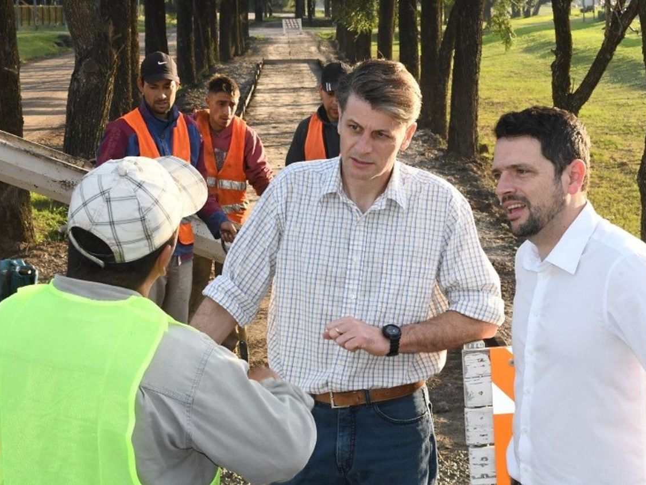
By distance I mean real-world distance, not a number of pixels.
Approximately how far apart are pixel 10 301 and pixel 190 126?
4.96 m

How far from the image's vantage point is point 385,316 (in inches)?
142

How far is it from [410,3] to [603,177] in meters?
7.94

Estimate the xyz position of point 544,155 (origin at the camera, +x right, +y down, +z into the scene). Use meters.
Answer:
(0.64, -0.25, 3.19)

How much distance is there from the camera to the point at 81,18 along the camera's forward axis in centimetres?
1329

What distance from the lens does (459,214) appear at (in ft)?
12.0

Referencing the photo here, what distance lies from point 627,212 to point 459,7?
5.16 meters

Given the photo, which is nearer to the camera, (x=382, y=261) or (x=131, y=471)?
(x=131, y=471)

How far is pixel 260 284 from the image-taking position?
3743 millimetres

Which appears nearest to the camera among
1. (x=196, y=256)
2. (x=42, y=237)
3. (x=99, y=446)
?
(x=99, y=446)

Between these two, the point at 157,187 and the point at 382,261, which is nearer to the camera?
the point at 157,187

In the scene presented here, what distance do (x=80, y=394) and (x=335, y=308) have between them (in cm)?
137

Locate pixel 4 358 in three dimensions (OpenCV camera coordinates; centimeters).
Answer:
(-71, 26, 247)

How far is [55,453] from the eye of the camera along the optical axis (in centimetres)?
240

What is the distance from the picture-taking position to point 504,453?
470 centimetres

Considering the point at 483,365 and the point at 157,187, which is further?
the point at 483,365

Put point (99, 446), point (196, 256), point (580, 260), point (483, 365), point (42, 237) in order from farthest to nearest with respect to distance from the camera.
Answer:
1. point (42, 237)
2. point (196, 256)
3. point (483, 365)
4. point (580, 260)
5. point (99, 446)

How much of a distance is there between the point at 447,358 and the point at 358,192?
4.83 m

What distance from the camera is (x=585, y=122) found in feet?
92.0

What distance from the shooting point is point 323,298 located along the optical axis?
11.9ft

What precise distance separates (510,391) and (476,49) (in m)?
14.4

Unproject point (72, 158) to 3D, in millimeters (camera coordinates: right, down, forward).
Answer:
(-1815, -609, 7969)

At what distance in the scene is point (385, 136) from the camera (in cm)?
356
